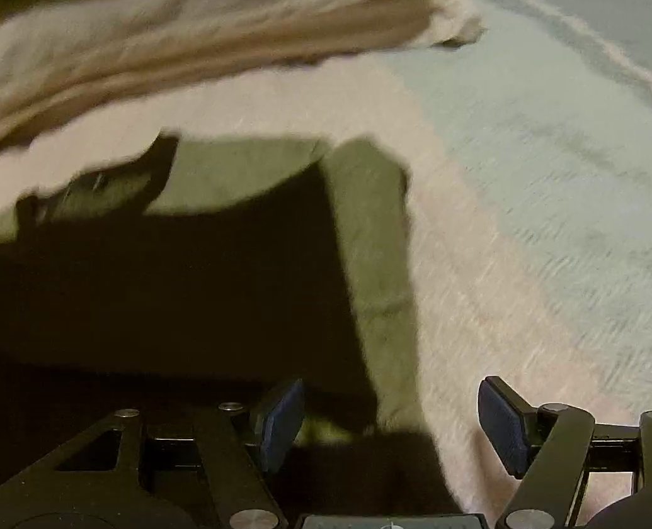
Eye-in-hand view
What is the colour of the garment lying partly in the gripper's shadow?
Olive green
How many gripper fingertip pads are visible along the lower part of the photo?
Two
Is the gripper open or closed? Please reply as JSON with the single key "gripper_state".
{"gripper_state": "open"}
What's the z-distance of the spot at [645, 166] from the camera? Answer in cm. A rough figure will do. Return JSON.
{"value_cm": 26}
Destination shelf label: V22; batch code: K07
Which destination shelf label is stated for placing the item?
V22
